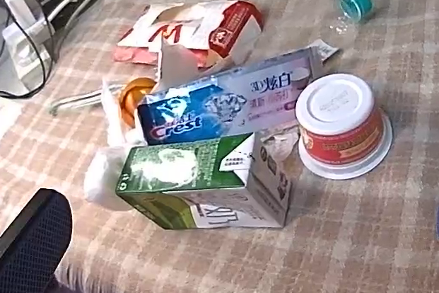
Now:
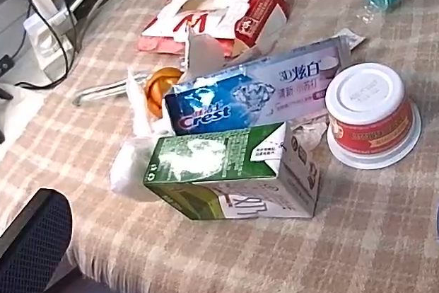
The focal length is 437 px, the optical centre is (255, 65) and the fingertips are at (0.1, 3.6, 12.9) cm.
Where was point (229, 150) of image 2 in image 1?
[199, 160]
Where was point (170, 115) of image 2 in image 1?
[142, 125]
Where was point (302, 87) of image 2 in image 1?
[274, 98]
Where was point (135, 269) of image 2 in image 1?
[109, 278]
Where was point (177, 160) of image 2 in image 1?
[149, 169]
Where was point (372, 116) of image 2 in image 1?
[342, 126]
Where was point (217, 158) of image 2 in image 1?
[187, 168]
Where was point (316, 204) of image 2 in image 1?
[287, 214]
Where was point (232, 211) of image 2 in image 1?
[204, 220]
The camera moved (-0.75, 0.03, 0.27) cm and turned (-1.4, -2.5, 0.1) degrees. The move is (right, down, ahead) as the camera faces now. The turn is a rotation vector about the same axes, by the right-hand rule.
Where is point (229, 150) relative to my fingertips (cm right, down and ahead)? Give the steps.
Match in image 1: (199, 160)
Lens distortion: too large to triangulate
Depth ≈ 27.3 cm
Right of the camera = (x - centre x) × depth / focal length = (229 - 255) × 27.3 / 437 = -1.6 cm
Down from the camera = (y - centre y) × depth / focal length = (150 - 65) × 27.3 / 437 = 5.3 cm
From the fingertips = (right, down, depth) - fingertips = (-1.6, 5.3, 27.3) - (0.1, 3.6, 12.9) = (-1.7, 1.7, 14.4) cm
Between the fingers? no
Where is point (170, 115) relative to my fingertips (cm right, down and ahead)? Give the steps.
Match in image 1: (142, 125)
Lens distortion: small
With the camera's turn undone = (142, 125) rotated by (1.4, 2.5, -0.1) degrees = (163, 114)
Shift in x = 163 - 170 = -7 px, too small to triangulate
Depth ≈ 32.8 cm
Right of the camera ≈ -6.5 cm
Down from the camera ≈ 3.9 cm
From the fingertips = (right, down, depth) - fingertips = (-6.5, 3.9, 32.8) - (0.1, 3.6, 12.9) = (-6.6, 0.3, 19.9) cm
Between the fingers? no
